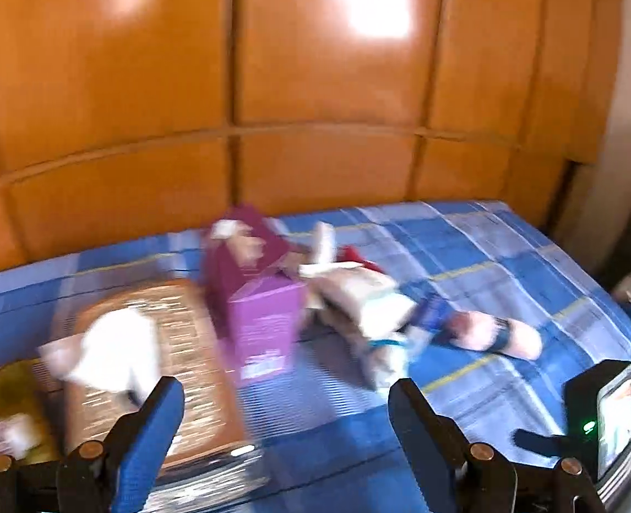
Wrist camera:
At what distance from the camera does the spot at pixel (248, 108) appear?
Approximately 48.3 cm.
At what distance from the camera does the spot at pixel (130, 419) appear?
Approximately 7.8 cm.
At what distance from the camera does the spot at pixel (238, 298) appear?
Approximately 24.1 cm.
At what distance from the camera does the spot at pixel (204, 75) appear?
Approximately 42.4 cm.
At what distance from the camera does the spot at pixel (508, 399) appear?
Approximately 31.8 cm.
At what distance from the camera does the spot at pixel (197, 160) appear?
Approximately 49.5 cm.
